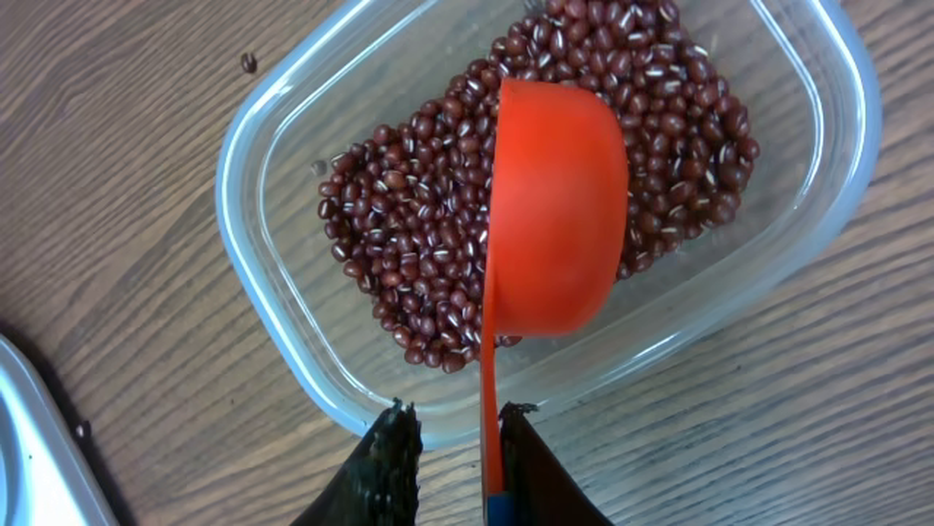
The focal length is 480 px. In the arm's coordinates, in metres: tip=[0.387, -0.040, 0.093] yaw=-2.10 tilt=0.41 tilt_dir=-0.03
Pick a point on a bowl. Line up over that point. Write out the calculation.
Bowl: at (374, 63)
Where the gripper would land: (516, 329)
Gap right in the picture ≈ -0.062 m
Gap up in the picture ≈ 0.111 m
Picture right, in the arm's axes = (cos(yaw), sin(yaw)) = (cos(-2.10), sin(-2.10)) = (-0.505, -0.863)
Picture up, in the arm's axes = (-sin(yaw), cos(yaw)) = (0.863, -0.505)
Move = gap right · picture right + gap up · picture up = -0.062 · (-0.505, -0.863) + 0.111 · (0.863, -0.505) = (0.127, -0.003) m
New position = tip + move = (0.387, -0.040) + (0.127, -0.003) = (0.514, -0.043) m
Distance to move = √(0.127² + (-0.003)²) = 0.127 m
Lined up already (within 0.02 m)? 0.127 ≥ 0.02, so no
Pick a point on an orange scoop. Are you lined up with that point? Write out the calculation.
Orange scoop: at (559, 167)
Where the gripper would land: (516, 329)
Gap right in the picture ≈ 0.018 m
Gap up in the picture ≈ 0.055 m
Picture right, in the arm's axes = (cos(yaw), sin(yaw)) = (cos(-2.10), sin(-2.10)) = (-0.505, -0.863)
Picture up, in the arm's axes = (-sin(yaw), cos(yaw)) = (0.863, -0.505)
Move = gap right · picture right + gap up · picture up = 0.018 · (-0.505, -0.863) + 0.055 · (0.863, -0.505) = (0.038, -0.043) m
New position = tip + move = (0.387, -0.040) + (0.038, -0.043) = (0.425, -0.083) m
Distance to move = √(0.038² + (-0.043)²) = 0.057 m
Lined up (within 0.02 m)? 0.057 ≥ 0.02, so no
